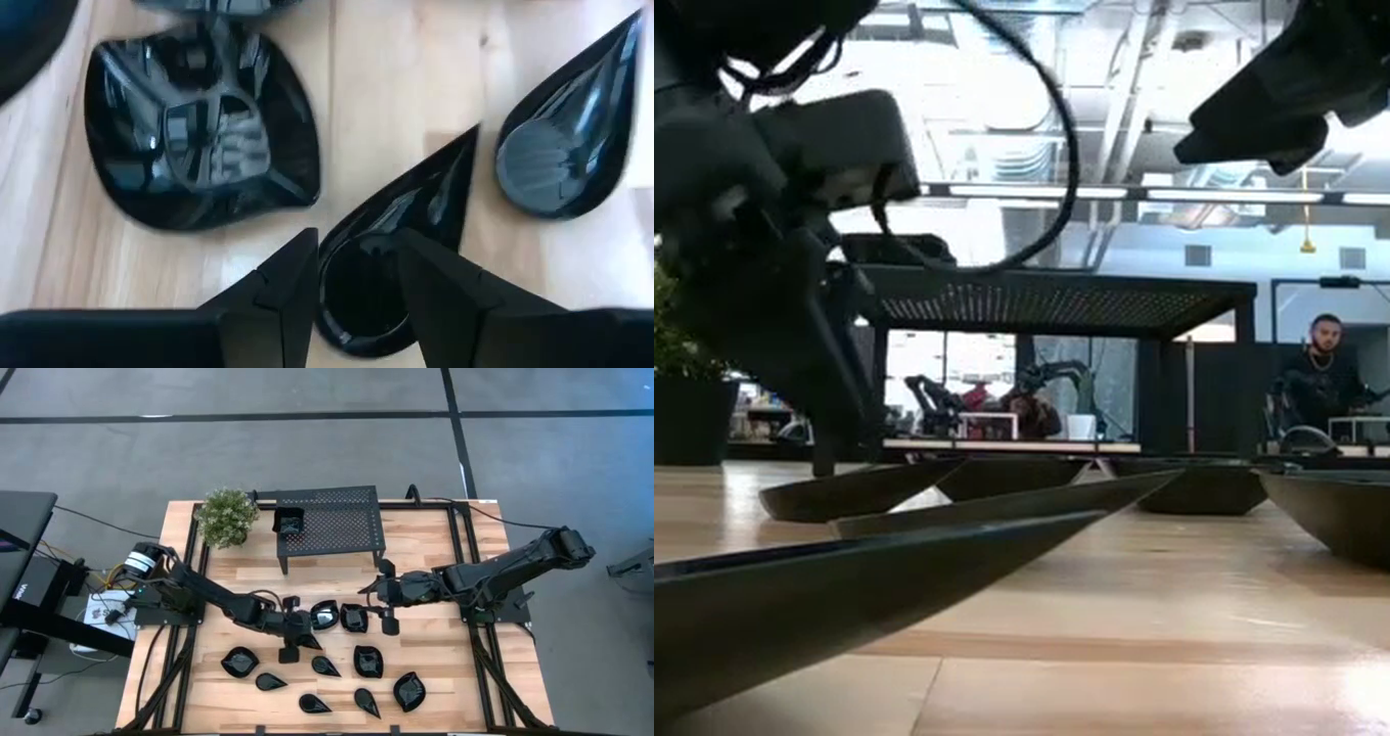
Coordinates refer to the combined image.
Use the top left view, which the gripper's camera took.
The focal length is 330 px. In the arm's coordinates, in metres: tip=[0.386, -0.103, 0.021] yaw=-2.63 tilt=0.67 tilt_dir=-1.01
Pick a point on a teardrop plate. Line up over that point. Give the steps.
Teardrop plate: at (366, 289)
Going straight down, the gripper lands at: (357, 252)
Error right in the image ≈ 0.003 m
Error up in the image ≈ -0.013 m
Image right, in the arm's axes = (cos(yaw), sin(yaw)) = (cos(-2.63), sin(-2.63)) = (-0.872, -0.490)
Image up, in the arm's axes = (-sin(yaw), cos(yaw)) = (0.490, -0.872)
Move = error right × image right + error up × image up = 0.003 × (-0.872, -0.490) + (-0.013) × (0.490, -0.872) = (-0.009, 0.010) m
New position = tip + move = (0.386, -0.103) + (-0.009, 0.010) = (0.377, -0.093) m
Length of the move = √((-0.009)² + 0.010²) = 0.013 m
Lined up to begin with (within 0.02 m)? 0.013 < 0.02, so yes
